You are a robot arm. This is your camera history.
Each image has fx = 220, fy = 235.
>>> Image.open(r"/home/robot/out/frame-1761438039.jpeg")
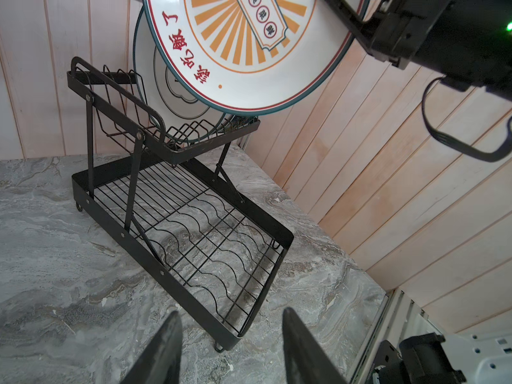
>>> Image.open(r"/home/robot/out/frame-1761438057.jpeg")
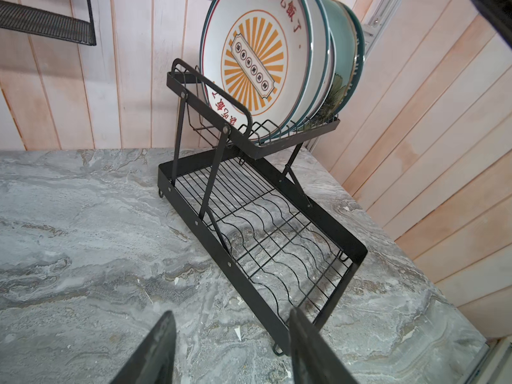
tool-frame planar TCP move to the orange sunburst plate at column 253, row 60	Right 3.6 centimetres and up 11.5 centimetres.
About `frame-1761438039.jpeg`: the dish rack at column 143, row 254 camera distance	35.9 centimetres.
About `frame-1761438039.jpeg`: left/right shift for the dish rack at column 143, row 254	Left 14.4 centimetres.
